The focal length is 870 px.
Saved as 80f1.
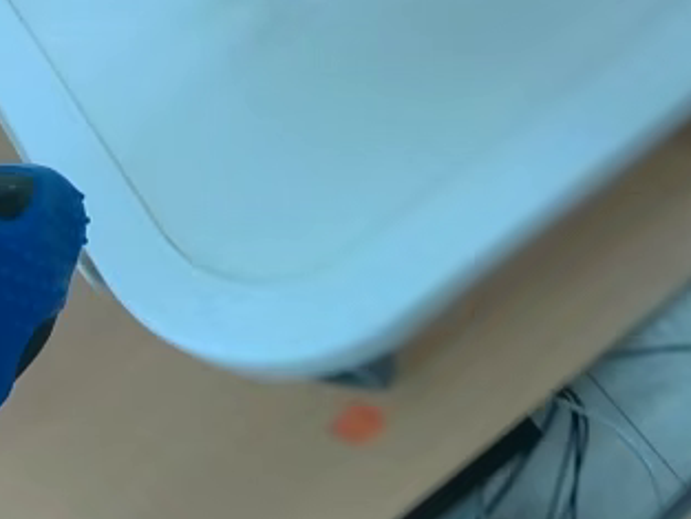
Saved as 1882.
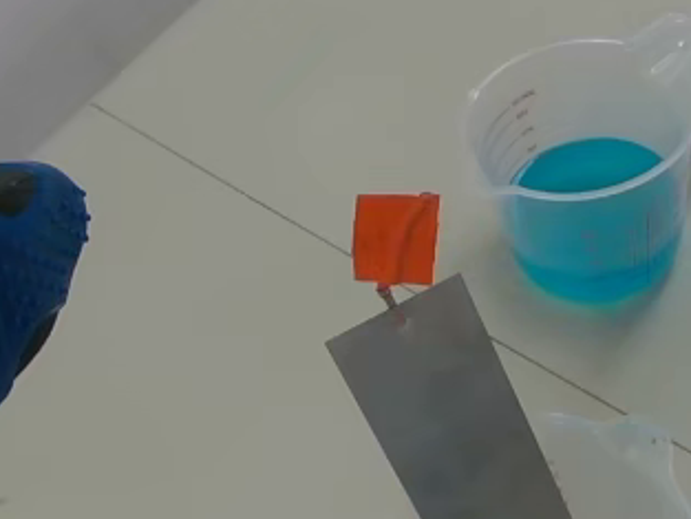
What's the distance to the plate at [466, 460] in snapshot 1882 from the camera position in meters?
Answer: 0.275 m
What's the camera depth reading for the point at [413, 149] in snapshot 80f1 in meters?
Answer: 0.241 m
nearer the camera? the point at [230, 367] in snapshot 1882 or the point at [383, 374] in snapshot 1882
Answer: The point at [383, 374] in snapshot 1882
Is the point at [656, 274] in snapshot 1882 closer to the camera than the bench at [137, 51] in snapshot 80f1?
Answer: No
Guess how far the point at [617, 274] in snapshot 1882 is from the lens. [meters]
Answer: 0.366 m
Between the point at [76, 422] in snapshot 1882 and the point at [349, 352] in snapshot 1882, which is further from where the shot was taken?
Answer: The point at [76, 422] in snapshot 1882
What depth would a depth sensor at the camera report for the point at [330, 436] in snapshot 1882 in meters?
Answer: 0.396 m
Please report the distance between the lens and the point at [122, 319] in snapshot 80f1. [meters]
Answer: 0.485 m
